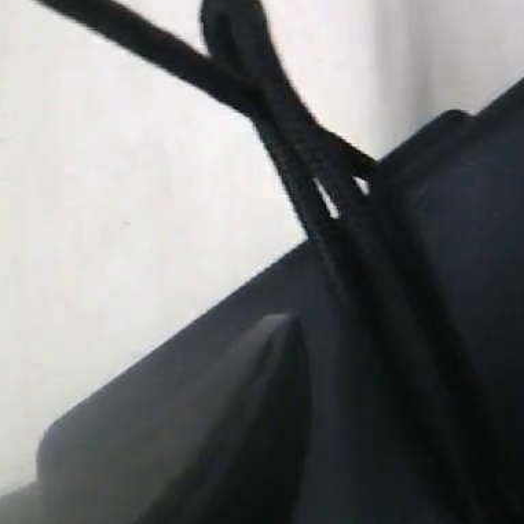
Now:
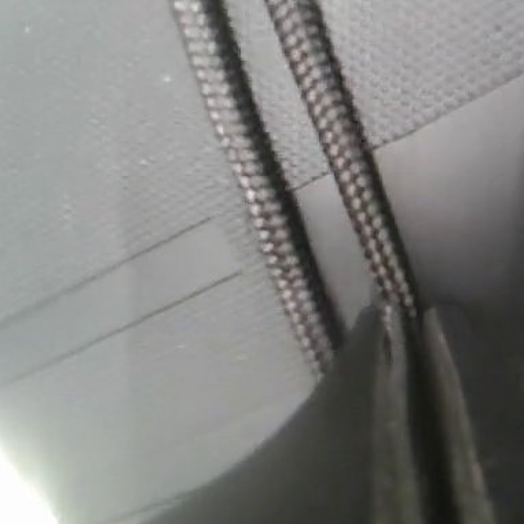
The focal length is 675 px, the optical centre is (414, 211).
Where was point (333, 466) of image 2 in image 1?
on the gripper
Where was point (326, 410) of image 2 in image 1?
on the gripper
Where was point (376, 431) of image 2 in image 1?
on the gripper
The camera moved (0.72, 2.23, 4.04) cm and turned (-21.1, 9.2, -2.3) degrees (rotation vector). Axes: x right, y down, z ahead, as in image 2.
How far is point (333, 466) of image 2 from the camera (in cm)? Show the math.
In image 1: it moves with the camera, so can't triangulate
Depth by eye ≈ 6.7 cm
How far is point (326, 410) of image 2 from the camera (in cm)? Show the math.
In image 1: it moves with the camera, so can't triangulate
Depth by eye ≈ 8.1 cm
